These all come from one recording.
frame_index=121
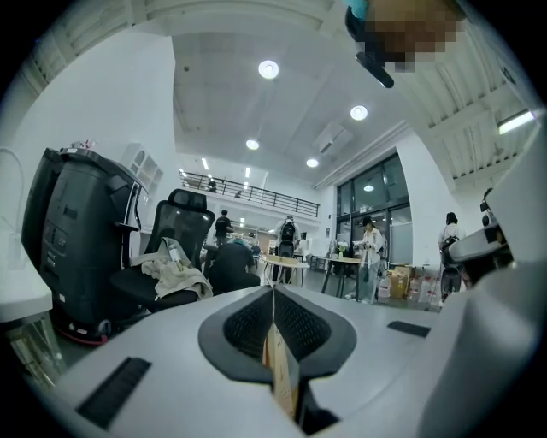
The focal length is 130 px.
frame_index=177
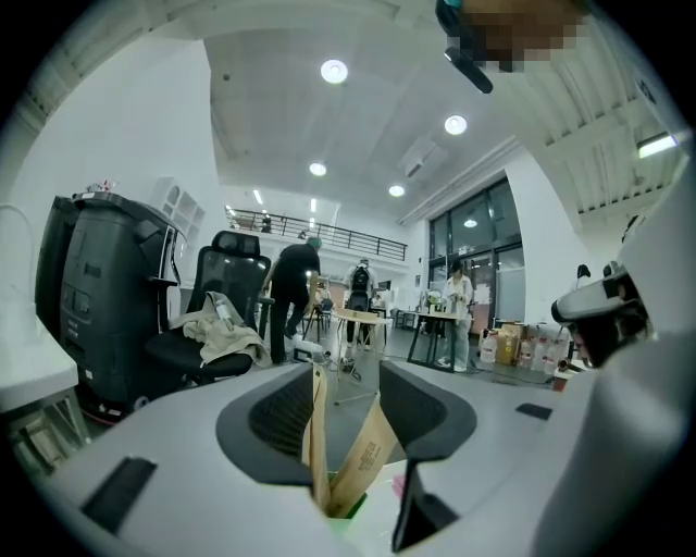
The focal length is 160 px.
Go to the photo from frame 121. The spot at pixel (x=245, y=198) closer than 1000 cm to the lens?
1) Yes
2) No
1
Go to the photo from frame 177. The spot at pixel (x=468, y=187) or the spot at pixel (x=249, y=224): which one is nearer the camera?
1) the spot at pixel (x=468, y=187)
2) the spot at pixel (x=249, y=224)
1
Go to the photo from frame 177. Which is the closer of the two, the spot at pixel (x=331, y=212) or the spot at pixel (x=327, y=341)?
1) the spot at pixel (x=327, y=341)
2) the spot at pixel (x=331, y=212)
1
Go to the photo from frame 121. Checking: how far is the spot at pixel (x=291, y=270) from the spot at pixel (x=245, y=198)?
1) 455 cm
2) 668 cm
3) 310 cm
1
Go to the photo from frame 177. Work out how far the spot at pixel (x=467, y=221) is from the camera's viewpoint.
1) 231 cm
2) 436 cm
2
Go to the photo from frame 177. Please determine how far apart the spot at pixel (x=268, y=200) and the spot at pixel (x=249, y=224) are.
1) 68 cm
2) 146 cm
2
